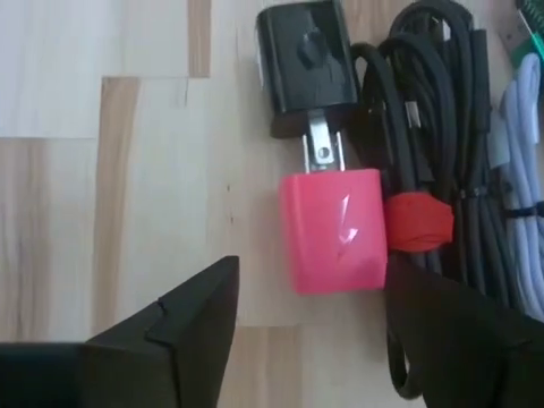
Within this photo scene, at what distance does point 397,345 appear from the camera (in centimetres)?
13.2

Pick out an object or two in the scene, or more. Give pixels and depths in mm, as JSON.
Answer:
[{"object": "pink charger", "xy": [333, 230], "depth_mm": 115}]

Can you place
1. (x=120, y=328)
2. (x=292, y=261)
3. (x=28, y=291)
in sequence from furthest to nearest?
(x=28, y=291) → (x=292, y=261) → (x=120, y=328)

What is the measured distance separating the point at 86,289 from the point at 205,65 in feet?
0.336

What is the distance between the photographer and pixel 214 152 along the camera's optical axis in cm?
15.1

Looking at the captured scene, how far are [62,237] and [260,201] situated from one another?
0.259 ft

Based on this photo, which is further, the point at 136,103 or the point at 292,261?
the point at 136,103

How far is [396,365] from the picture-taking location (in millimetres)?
132

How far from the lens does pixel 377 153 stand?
0.135 m

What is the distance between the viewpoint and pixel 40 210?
0.146m

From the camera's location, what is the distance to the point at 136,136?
151mm

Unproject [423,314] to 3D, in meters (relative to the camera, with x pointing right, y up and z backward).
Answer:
(0.035, -0.025, -0.083)

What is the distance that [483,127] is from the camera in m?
0.134

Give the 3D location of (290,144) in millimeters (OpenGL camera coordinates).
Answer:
(8, 25, -153)

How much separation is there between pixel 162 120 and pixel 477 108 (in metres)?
0.122

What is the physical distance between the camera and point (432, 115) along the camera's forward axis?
5.05 inches

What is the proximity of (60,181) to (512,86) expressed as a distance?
0.587ft

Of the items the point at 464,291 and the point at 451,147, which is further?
the point at 451,147
